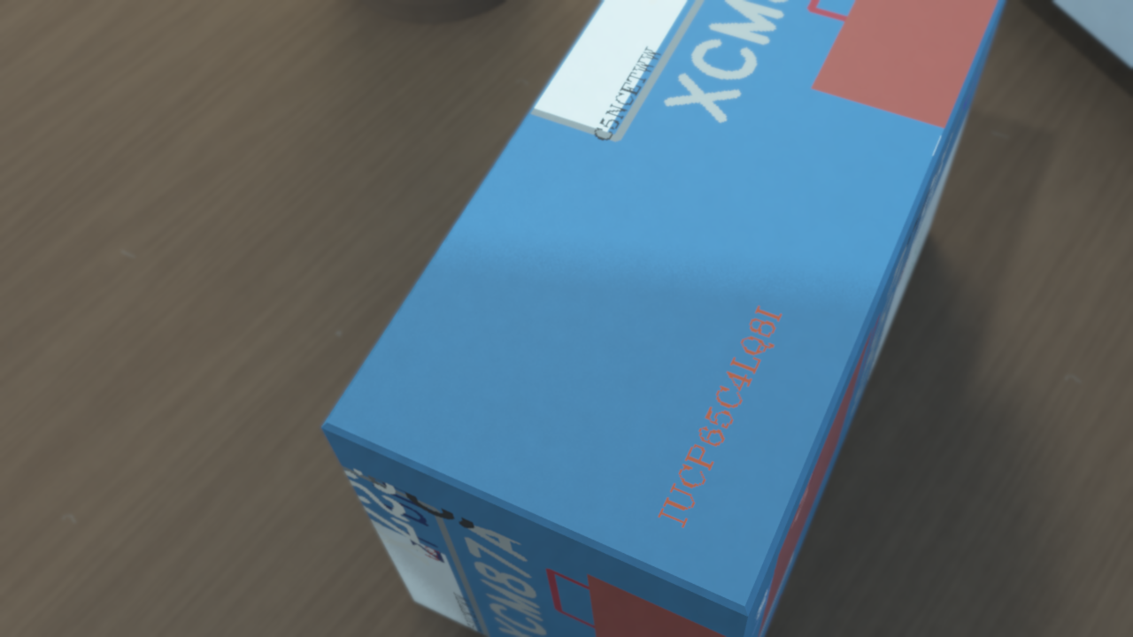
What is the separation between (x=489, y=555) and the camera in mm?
176

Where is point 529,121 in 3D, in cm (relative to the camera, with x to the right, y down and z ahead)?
(-0.6, -3.3, 19.1)

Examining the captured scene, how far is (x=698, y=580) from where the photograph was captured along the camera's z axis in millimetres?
147

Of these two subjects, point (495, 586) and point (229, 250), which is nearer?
point (495, 586)

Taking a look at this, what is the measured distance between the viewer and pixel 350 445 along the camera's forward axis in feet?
0.537

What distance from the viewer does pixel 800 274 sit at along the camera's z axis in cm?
17.1

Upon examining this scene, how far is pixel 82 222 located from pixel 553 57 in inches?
5.00

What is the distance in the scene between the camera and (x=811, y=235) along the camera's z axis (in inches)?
6.87

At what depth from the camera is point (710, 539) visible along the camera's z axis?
150 millimetres

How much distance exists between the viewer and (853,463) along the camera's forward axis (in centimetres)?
23.8

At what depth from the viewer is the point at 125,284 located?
0.901 ft

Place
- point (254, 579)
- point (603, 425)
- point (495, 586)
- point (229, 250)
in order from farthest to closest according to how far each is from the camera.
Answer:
1. point (229, 250)
2. point (254, 579)
3. point (495, 586)
4. point (603, 425)

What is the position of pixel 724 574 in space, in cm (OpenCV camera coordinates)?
(2.0, 3.3, 14.7)

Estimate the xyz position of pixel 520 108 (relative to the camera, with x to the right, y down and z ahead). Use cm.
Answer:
(-1.2, -5.4, 29.7)

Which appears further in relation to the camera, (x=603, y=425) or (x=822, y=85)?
(x=822, y=85)

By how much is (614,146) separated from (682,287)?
0.097ft

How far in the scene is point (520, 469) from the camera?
15.7 cm

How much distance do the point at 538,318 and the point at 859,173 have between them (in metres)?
0.056

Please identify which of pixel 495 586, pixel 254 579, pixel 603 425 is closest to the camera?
pixel 603 425

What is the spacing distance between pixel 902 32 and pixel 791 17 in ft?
0.062

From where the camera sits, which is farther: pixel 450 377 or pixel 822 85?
pixel 822 85
